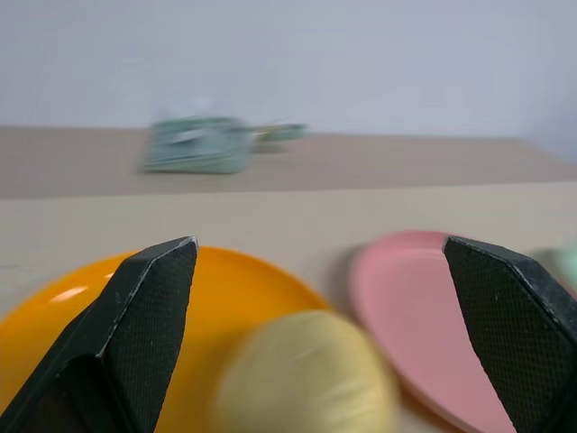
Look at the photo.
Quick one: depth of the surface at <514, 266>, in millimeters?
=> 72 millimeters
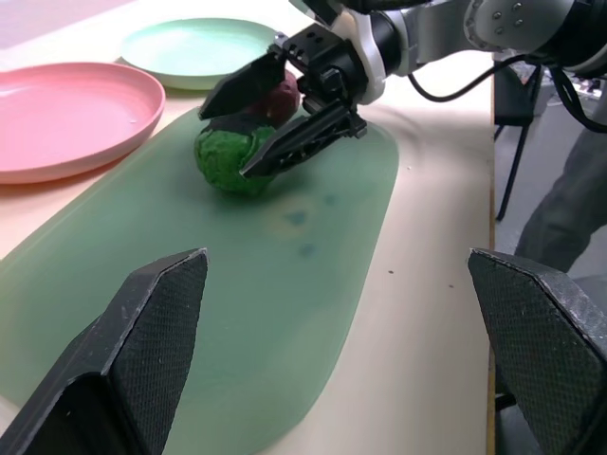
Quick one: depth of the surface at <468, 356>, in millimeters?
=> 195 millimeters
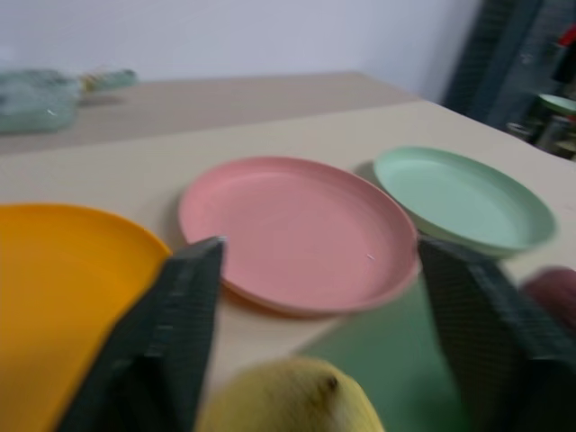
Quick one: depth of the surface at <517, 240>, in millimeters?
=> 349 millimeters
